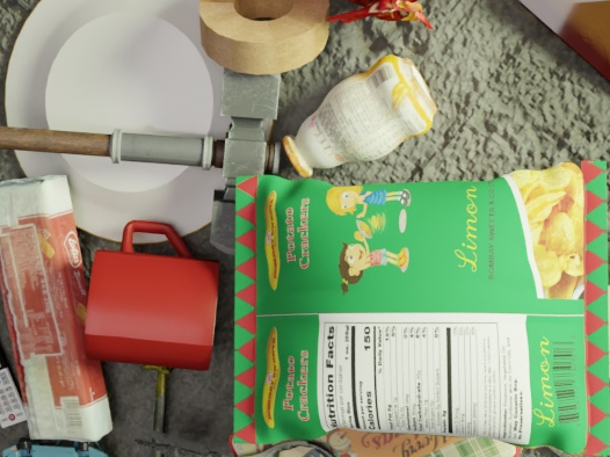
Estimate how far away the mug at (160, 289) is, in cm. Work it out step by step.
Endpoints: (152, 221), (152, 366)
True span ~ 11.3 cm
Apparent span = 366 - 221 = 145 px
Focal length ~ 1060 px
Distance = focal length * true span / apparent span = 1060 * 11.3 / 145 = 82.6 cm
